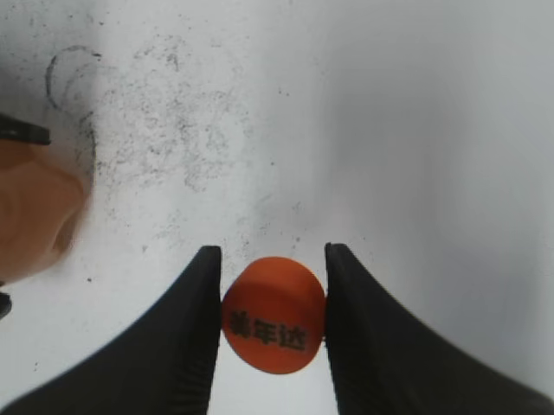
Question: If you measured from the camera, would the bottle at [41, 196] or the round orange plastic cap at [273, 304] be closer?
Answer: round orange plastic cap

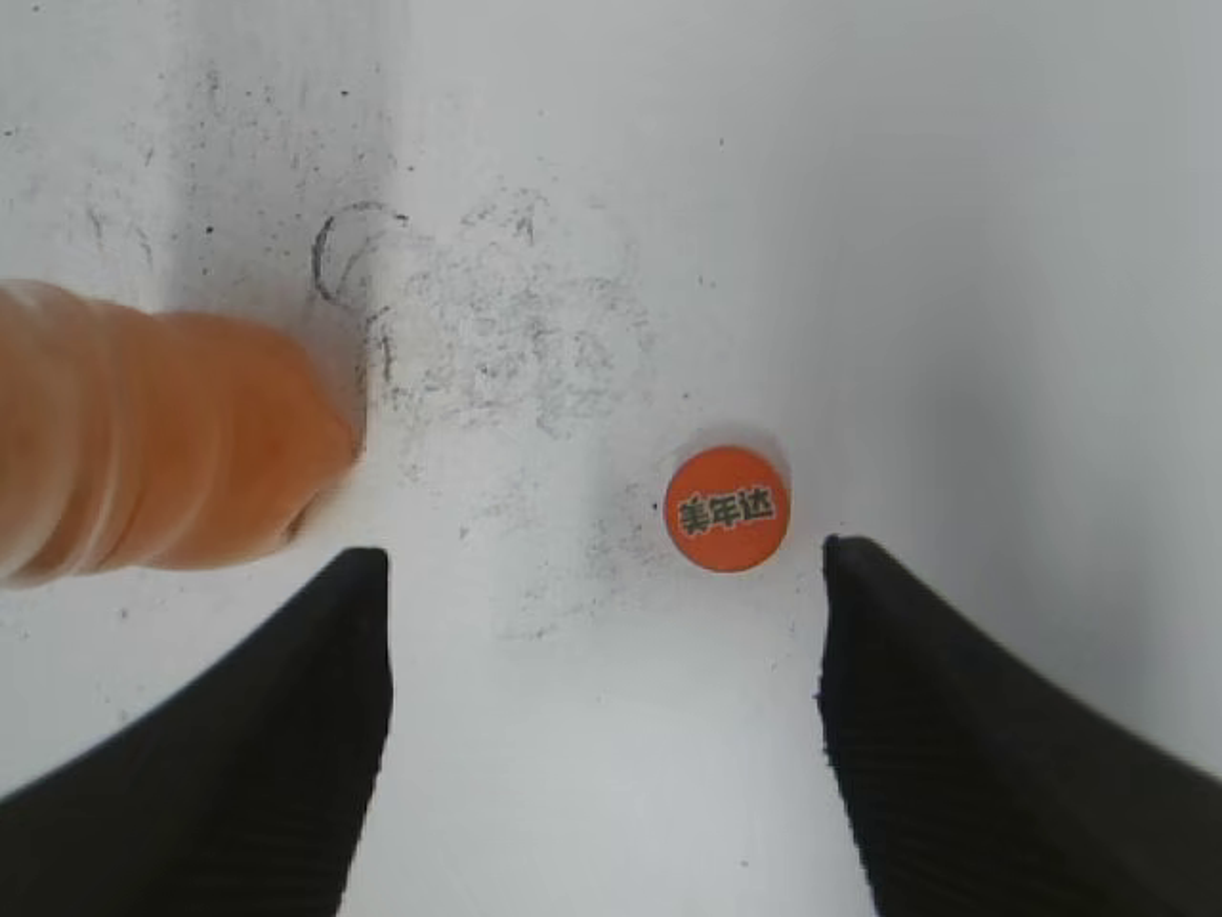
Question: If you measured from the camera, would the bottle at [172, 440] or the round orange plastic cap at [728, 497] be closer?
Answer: bottle

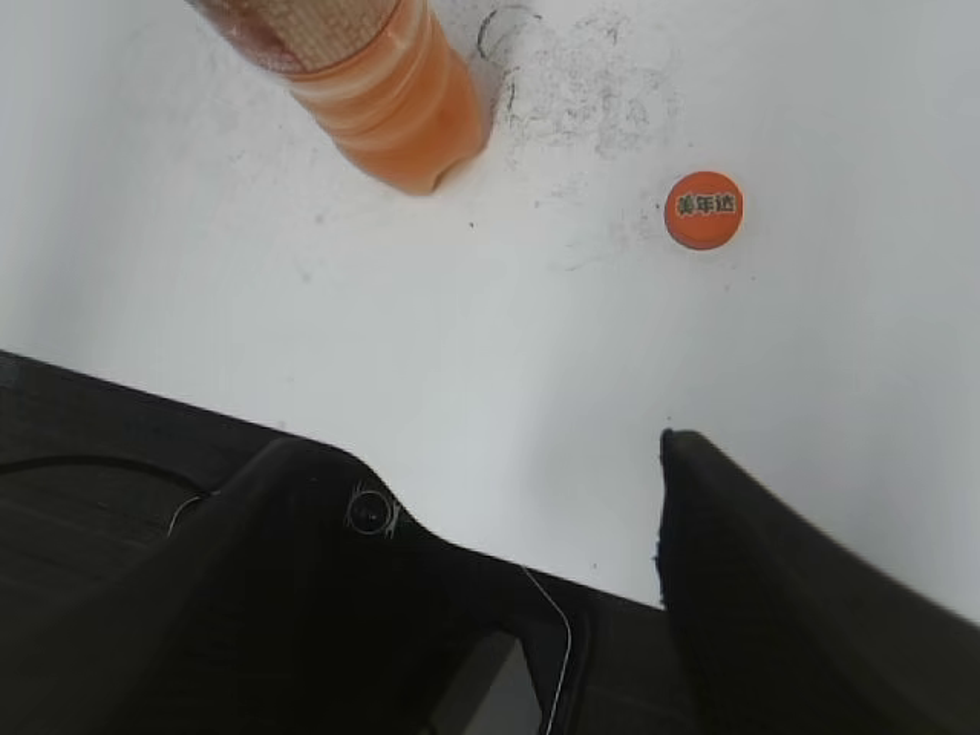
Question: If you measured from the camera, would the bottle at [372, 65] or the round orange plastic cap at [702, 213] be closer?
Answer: bottle

